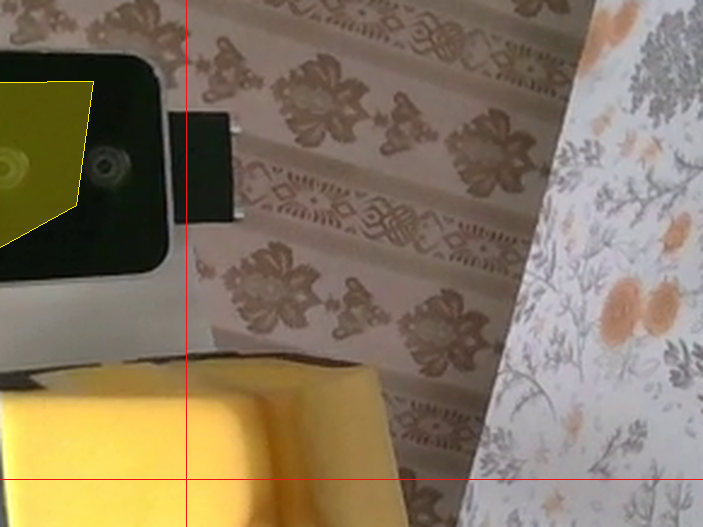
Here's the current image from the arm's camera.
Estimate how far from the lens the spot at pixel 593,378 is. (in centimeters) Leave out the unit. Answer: 52.2
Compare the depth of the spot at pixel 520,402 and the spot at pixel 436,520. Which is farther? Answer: spot at pixel 436,520
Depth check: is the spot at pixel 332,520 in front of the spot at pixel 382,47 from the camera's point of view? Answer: yes
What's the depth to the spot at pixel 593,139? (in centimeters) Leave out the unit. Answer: 60.9
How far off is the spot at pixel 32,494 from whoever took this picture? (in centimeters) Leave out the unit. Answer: 10.1
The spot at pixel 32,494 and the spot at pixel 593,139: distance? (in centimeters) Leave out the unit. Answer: 55.1
